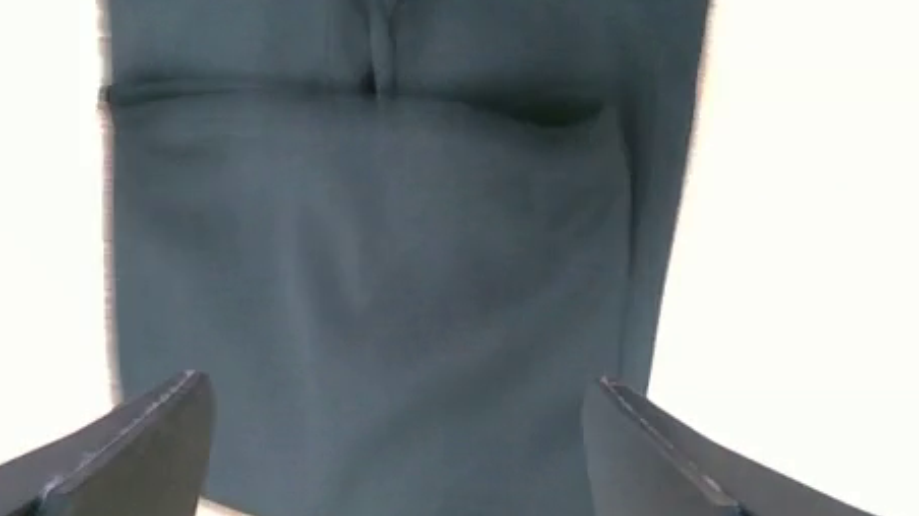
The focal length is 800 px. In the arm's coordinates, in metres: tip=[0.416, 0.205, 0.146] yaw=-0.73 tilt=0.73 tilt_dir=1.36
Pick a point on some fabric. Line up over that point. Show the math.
Fabric: pixel (407, 31)
Spot straight below the gripper: (550, 264)
Gap right in the picture ~ -0.048 m
Gap up in the picture ~ 0.072 m
Picture right, in the arm's axes = (cos(yaw), sin(yaw)) = (cos(-0.73), sin(-0.73)) = (0.745, -0.667)
Picture up, in the arm's axes = (-sin(yaw), cos(yaw)) = (0.667, 0.745)
Move = gap right * picture right + gap up * picture up = -0.048 * (0.745, -0.667) + 0.072 * (0.667, 0.745) = (0.012, 0.086) m
Goal = tip + move = (0.416, 0.205) + (0.012, 0.086) = (0.428, 0.291) m
Length of the move = sqrt(0.012**2 + 0.086**2) = 0.087 m
Already lined up (within 0.02 m)? 0.087 >= 0.02, so no
